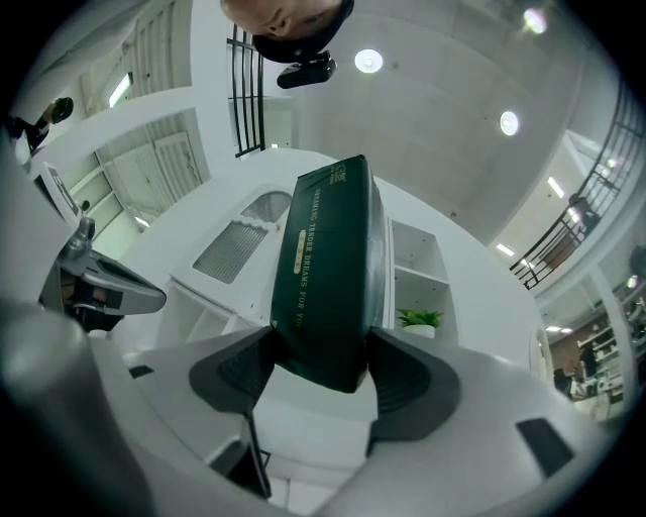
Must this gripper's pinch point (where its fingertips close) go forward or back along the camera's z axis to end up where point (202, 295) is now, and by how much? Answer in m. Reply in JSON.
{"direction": "forward", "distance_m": 0.258}

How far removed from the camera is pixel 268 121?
3.203 meters

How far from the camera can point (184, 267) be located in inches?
15.88

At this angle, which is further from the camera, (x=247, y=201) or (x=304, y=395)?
(x=247, y=201)

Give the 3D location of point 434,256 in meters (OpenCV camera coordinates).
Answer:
(0.547, 0.001, 0.649)

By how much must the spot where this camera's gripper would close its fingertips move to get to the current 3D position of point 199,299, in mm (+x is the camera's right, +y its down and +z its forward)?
(-354, 72, 259)

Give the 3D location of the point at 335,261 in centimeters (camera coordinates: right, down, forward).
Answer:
(0.8, 0.3, 9.0)

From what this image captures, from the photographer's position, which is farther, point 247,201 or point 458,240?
point 458,240

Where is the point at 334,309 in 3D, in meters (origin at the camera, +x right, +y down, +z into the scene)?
(0.007, 0.029, 0.082)

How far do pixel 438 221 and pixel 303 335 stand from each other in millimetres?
1775

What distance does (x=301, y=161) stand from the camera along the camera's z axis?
1.864 m

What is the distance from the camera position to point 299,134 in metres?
3.086

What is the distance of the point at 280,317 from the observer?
95 millimetres

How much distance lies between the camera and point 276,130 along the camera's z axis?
10.969ft

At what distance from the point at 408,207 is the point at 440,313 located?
50.68 inches

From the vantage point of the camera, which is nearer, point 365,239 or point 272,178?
point 365,239

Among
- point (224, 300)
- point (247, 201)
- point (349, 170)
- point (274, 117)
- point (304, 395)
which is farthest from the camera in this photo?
point (274, 117)

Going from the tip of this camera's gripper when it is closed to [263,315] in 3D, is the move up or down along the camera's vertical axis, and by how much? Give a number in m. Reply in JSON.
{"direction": "down", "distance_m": 0.179}

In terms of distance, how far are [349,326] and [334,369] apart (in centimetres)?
2.6

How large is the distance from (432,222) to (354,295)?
164.7cm

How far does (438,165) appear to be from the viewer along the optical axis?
2908mm

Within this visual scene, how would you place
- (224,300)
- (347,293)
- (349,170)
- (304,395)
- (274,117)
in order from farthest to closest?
(274,117), (304,395), (224,300), (349,170), (347,293)

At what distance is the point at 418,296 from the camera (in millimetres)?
592

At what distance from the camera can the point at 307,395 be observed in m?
0.426

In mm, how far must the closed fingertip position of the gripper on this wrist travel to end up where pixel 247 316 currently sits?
335

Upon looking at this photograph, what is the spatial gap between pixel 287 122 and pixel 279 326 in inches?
183.70

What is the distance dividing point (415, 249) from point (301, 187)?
86.4 cm
